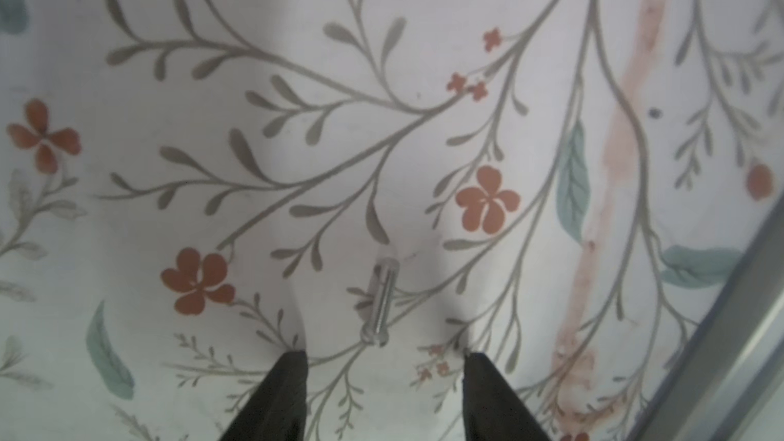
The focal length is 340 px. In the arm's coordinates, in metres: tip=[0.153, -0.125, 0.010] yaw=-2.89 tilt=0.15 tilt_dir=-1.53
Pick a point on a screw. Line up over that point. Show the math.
Screw: at (388, 266)
Spot straight below the gripper: (383, 356)
Error right in the image ≈ 0.001 m
Error up in the image ≈ 0.029 m
Image right, in the arm's axes = (cos(yaw), sin(yaw)) = (cos(-2.89), sin(-2.89)) = (-0.969, -0.249)
Image up, in the arm's axes = (-sin(yaw), cos(yaw)) = (0.249, -0.969)
Move = error right * image right + error up * image up = 0.001 * (-0.969, -0.249) + 0.029 * (0.249, -0.969) = (0.006, -0.028) m
New position = tip + move = (0.153, -0.125) + (0.006, -0.028) = (0.159, -0.153) m
Length of the move = sqrt(0.006^2 + (-0.028)^2) = 0.029 m
Lined up already (within 0.02 m)? 0.029 >= 0.02, so no
